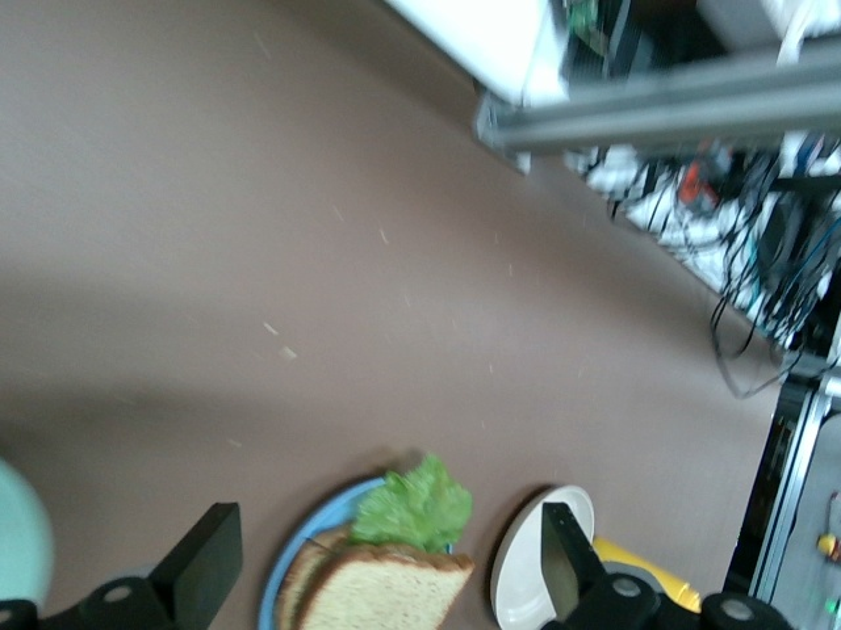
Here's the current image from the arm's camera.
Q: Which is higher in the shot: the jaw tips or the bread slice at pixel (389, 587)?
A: The jaw tips
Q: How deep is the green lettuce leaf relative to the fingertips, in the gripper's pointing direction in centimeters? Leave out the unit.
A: 29.8
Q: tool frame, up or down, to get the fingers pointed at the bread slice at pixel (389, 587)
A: down
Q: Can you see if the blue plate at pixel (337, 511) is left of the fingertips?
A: Yes
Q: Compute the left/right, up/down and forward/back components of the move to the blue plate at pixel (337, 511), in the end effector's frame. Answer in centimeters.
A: 6.6 to the left, then 12.5 down, then 26.1 forward
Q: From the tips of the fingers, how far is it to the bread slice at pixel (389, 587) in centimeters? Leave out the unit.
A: 32.5
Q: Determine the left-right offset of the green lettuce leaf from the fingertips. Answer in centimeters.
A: 0.7 to the right
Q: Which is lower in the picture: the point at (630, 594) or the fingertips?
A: The point at (630, 594)
